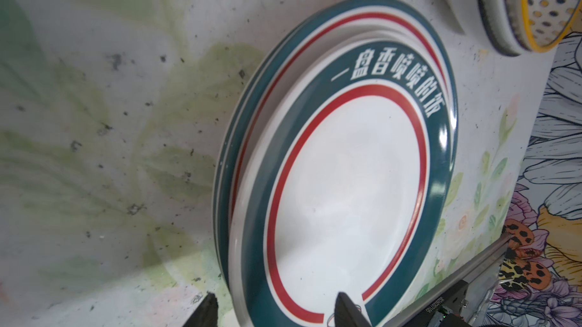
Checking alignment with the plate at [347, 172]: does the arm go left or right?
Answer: Hmm, right.
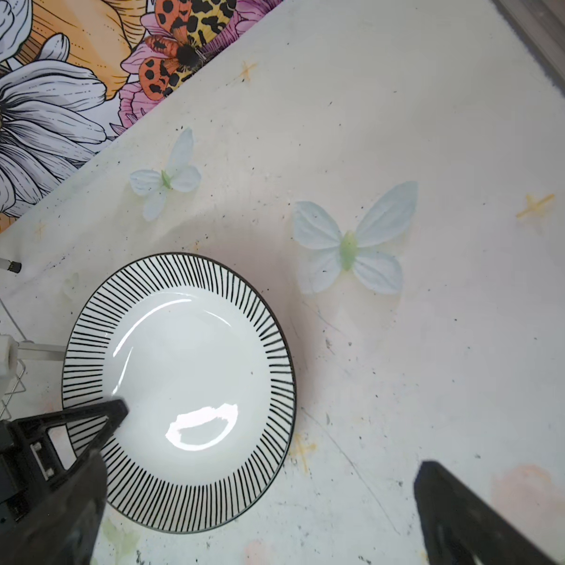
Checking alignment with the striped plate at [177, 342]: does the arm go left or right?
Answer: Hmm, left.
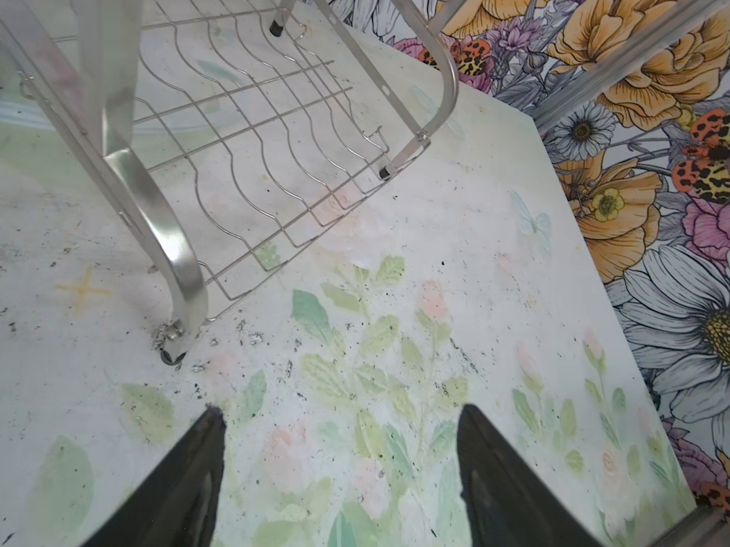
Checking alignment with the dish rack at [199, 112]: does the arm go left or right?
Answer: Hmm, left.
